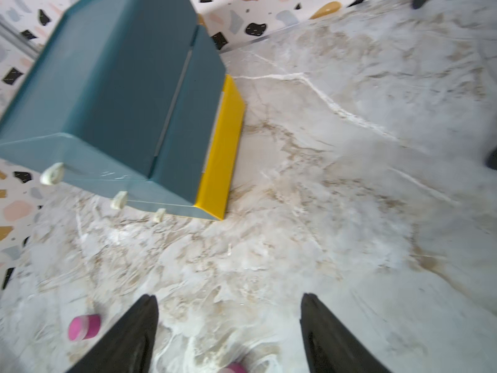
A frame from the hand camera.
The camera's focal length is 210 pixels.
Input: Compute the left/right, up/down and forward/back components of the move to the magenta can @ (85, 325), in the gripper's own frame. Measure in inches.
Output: The gripper should go 9.1 inches to the left, 9.8 inches down and 5.5 inches forward.
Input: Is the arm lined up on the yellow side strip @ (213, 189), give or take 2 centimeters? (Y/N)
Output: N.
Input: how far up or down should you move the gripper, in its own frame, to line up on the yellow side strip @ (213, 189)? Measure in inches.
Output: Move 1.7 inches down.
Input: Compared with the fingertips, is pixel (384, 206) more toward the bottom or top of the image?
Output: Pixel (384, 206) is closer to the top edge than the fingertips.
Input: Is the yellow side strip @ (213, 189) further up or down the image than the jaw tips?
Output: The yellow side strip @ (213, 189) is further up in the image.
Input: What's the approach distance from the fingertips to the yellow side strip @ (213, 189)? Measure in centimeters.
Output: Estimated 18.9 centimeters.
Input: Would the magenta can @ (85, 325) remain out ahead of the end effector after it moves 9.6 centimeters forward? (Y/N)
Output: Y.
